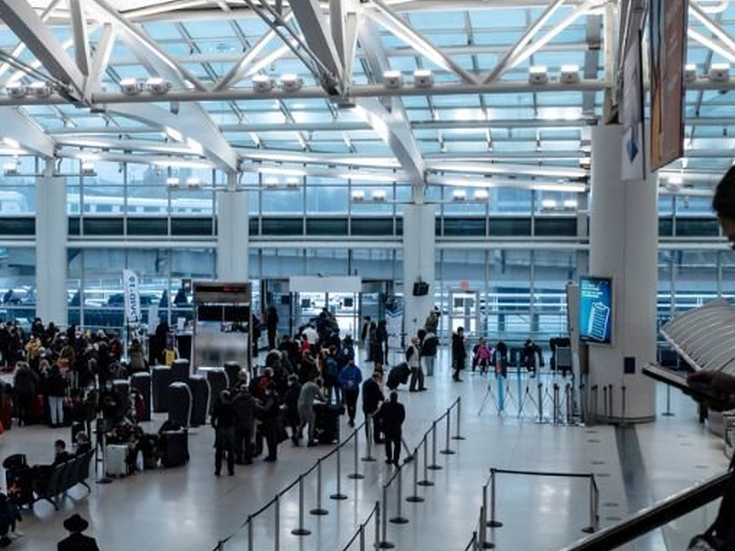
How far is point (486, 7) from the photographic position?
76.0ft

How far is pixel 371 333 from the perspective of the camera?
3457 centimetres

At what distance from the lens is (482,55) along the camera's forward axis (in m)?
30.6

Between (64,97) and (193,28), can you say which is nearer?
(64,97)

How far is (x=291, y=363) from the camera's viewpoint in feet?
79.6

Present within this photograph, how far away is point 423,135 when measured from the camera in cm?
3939

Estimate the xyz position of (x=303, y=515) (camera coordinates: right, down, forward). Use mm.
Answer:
(-786, 2913, 15043)

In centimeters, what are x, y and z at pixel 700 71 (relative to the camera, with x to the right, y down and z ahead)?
(773, -477, 3029)

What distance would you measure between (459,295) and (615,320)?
47.3 ft

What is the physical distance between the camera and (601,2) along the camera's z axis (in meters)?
21.7

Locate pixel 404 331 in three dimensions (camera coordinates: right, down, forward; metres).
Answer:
(1.11, 1.76, 39.08)

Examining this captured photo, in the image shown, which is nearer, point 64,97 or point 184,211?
point 64,97

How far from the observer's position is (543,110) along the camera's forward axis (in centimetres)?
3511

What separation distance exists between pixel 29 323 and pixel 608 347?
2540 centimetres

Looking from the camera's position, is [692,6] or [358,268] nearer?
[692,6]

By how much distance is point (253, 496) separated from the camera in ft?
54.3

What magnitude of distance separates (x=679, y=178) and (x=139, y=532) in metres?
26.6

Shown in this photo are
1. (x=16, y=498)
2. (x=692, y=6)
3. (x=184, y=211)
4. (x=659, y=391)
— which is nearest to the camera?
(x=16, y=498)

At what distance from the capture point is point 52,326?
32.7 metres

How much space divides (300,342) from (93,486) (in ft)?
43.3

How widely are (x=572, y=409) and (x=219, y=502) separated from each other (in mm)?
10433

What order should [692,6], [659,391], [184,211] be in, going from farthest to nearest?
[184,211] → [659,391] → [692,6]

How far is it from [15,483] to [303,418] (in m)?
7.10
